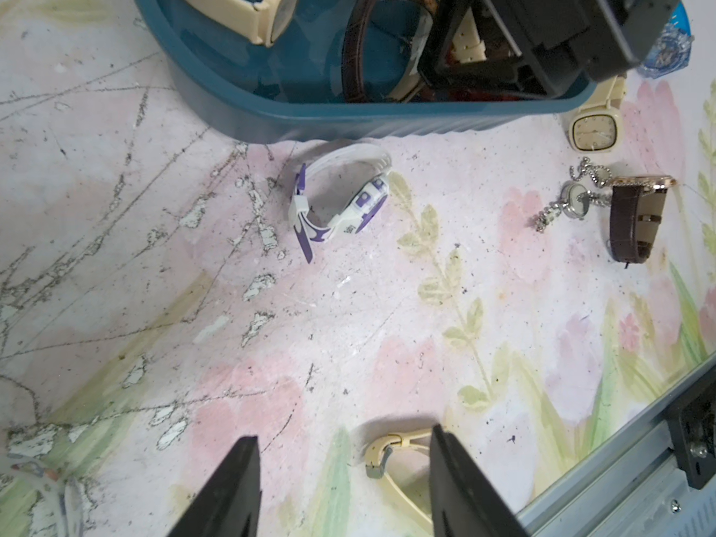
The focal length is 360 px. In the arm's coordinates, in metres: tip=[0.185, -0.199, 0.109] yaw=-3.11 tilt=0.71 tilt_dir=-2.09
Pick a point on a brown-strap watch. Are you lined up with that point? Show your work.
Brown-strap watch: at (630, 217)
Going straight down, the gripper lands at: (267, 380)
Gap right in the image ≈ 0.275 m
Gap up in the image ≈ 0.095 m
Image right, in the arm's axes = (cos(yaw), sin(yaw)) = (cos(-3.11), sin(-3.11)) = (-1.000, -0.032)
Image up, in the arm's axes = (-sin(yaw), cos(yaw)) = (0.032, -1.000)
Move = gap right × image right + gap up × image up = 0.275 × (-1.000, -0.032) + 0.095 × (0.032, -1.000) = (-0.272, -0.104) m
Target = tip + move = (0.185, -0.199) + (-0.272, -0.104) = (-0.087, -0.303) m
Distance to move = √((-0.272)² + (-0.104)²) = 0.291 m
Lined up (within 0.02 m)? 0.291 ≥ 0.02, so no
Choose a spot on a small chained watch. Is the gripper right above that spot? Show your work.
Small chained watch: at (575, 198)
Going straight down, the gripper lands at: (267, 380)
Gap right in the image ≈ 0.237 m
Gap up in the image ≈ 0.111 m
Image right, in the arm's axes = (cos(yaw), sin(yaw)) = (cos(-3.11), sin(-3.11)) = (-1.000, -0.032)
Image up, in the arm's axes = (-sin(yaw), cos(yaw)) = (0.032, -1.000)
Move = gap right × image right + gap up × image up = 0.237 × (-1.000, -0.032) + 0.111 × (0.032, -1.000) = (-0.233, -0.119) m
Target = tip + move = (0.185, -0.199) + (-0.233, -0.119) = (-0.048, -0.318) m
Distance to move = √((-0.233)² + (-0.119)²) = 0.262 m
Lined up (within 0.02 m)? 0.262 ≥ 0.02, so no
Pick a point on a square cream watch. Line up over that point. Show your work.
Square cream watch: at (593, 130)
Going straight down, the gripper lands at: (267, 380)
Gap right in the image ≈ 0.241 m
Gap up in the image ≈ 0.157 m
Image right, in the arm's axes = (cos(yaw), sin(yaw)) = (cos(-3.11), sin(-3.11)) = (-1.000, -0.032)
Image up, in the arm's axes = (-sin(yaw), cos(yaw)) = (0.032, -1.000)
Move = gap right × image right + gap up × image up = 0.241 × (-1.000, -0.032) + 0.157 × (0.032, -1.000) = (-0.236, -0.165) m
Target = tip + move = (0.185, -0.199) + (-0.236, -0.165) = (-0.051, -0.364) m
Distance to move = √((-0.236)² + (-0.165)²) = 0.288 m
Lined up before the move (within 0.02 m)? 0.288 ≥ 0.02, so no
